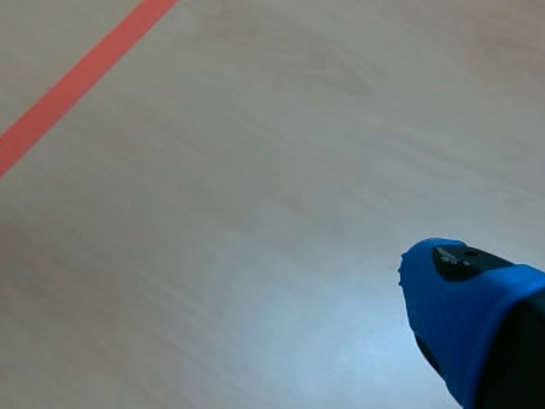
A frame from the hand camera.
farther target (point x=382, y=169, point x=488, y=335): Point x=382, y=169
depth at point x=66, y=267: 29.7 cm
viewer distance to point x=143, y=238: 31.5 cm
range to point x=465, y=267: 9.5 cm
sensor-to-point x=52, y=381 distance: 26.5 cm
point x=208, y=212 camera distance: 33.2 cm
